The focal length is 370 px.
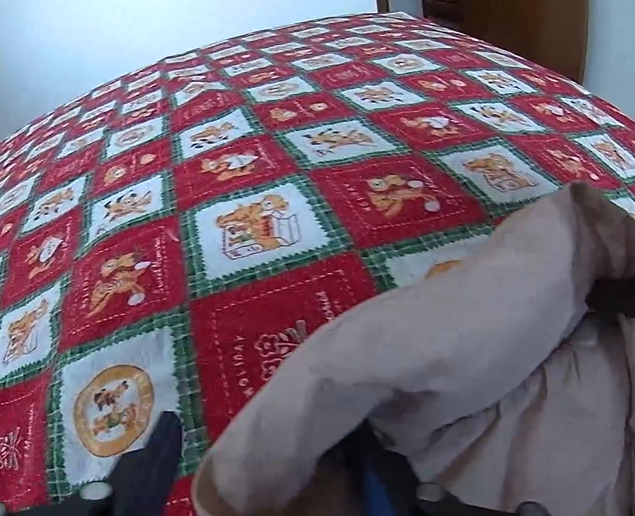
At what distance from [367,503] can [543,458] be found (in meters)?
0.091

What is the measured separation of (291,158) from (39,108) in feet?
5.907

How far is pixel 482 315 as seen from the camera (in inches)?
4.13

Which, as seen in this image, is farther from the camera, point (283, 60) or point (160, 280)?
point (283, 60)

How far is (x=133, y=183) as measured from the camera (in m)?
0.321

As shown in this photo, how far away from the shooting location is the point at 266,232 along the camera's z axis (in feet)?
0.758

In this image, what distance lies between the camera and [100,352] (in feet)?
0.591

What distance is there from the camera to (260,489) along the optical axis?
77mm

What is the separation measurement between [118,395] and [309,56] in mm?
592

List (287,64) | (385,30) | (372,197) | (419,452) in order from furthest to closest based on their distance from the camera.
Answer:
1. (385,30)
2. (287,64)
3. (372,197)
4. (419,452)

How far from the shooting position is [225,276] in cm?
20.8

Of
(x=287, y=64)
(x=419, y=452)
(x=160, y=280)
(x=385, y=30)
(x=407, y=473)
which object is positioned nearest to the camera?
(x=407, y=473)

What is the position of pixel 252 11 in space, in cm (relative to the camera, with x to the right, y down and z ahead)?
(-24.9, -121.0, 148.4)

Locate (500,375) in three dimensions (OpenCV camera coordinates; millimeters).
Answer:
(64, 36, 111)

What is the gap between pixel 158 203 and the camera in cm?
28.0

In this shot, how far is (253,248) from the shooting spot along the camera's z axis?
223 mm

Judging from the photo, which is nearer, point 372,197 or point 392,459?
point 392,459

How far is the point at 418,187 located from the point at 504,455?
186mm

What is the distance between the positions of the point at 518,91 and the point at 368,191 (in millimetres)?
340

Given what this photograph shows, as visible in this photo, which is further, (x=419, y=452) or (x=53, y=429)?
(x=53, y=429)

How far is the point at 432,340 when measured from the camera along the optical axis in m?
0.096

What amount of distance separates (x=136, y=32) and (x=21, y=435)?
71.07 inches

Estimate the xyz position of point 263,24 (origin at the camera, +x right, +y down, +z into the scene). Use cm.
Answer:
(-20.7, -115.8, 153.8)
